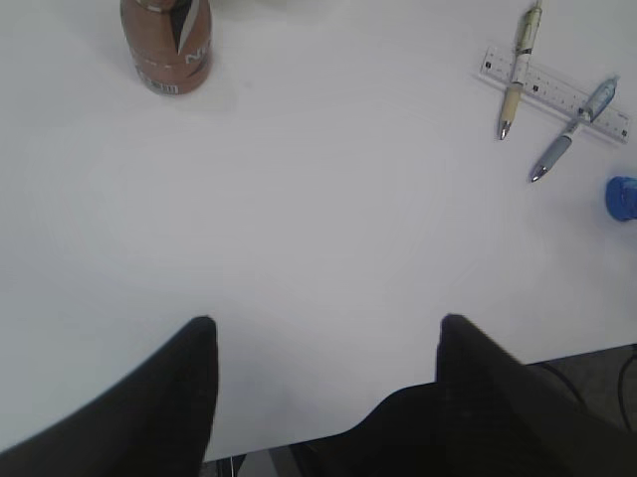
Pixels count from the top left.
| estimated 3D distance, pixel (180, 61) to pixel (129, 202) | 11.2 centimeters |
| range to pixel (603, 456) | 6.4 centimeters |
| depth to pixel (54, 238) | 35.2 centimeters |
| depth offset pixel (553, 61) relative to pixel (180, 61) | 15.6 centimeters |
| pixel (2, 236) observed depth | 34.5 centimeters |
